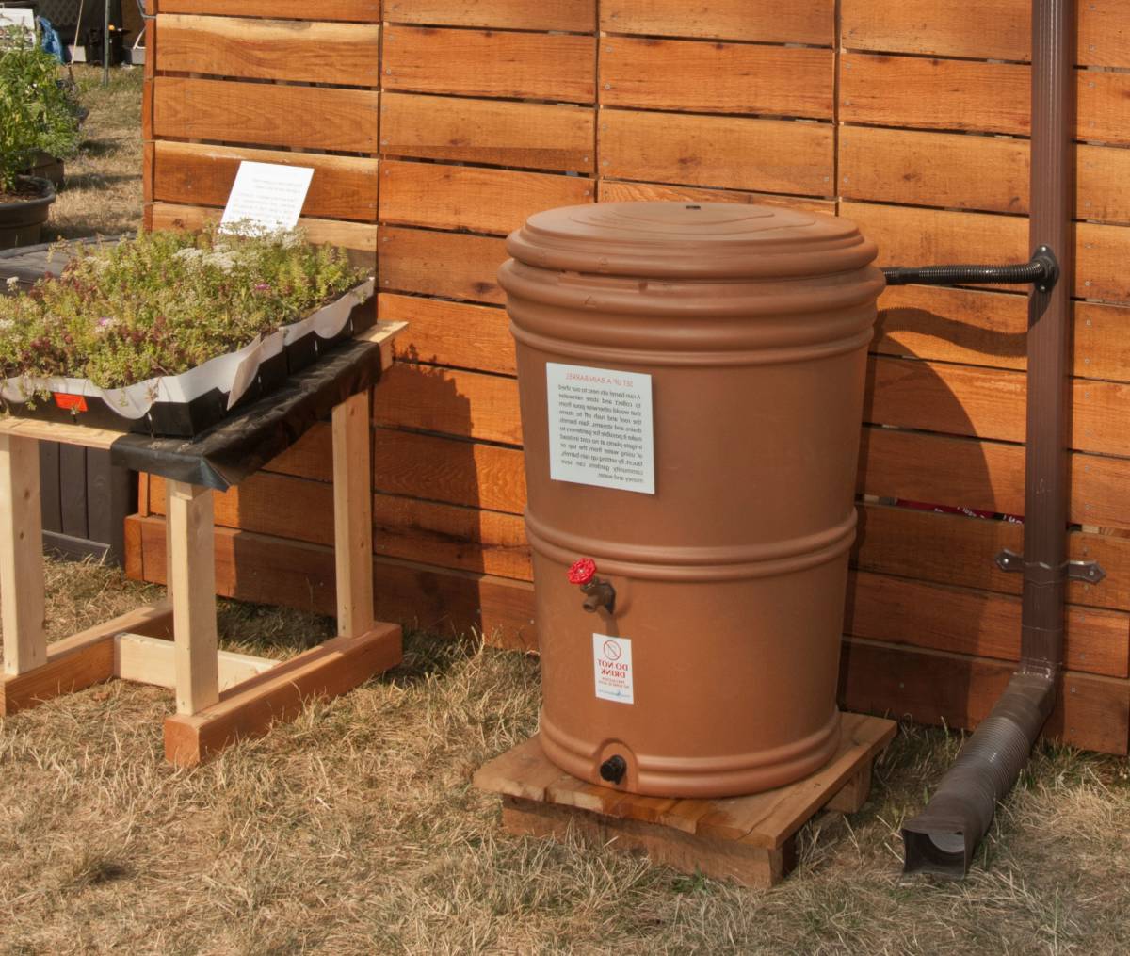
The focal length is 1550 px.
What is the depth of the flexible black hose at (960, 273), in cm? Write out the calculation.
Edges: (883, 271), (1057, 273)
True span: about 36.8 cm
Span in pixels = sqrt((1057 - 883)^2 + (273 - 271)^2) = 174 px
Depth = focal length * true span / span in pixels = 1550 * 36.8 / 174 = 327.8 cm
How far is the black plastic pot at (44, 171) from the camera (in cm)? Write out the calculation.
Edges: (31, 163), (65, 181)
True span: about 27.1 cm
Span in pixels = sqrt((65 - 31)^2 + (181 - 163)^2) = 38 px
Depth = focal length * true span / span in pixels = 1550 * 27.1 / 38 = 1105.4 cm
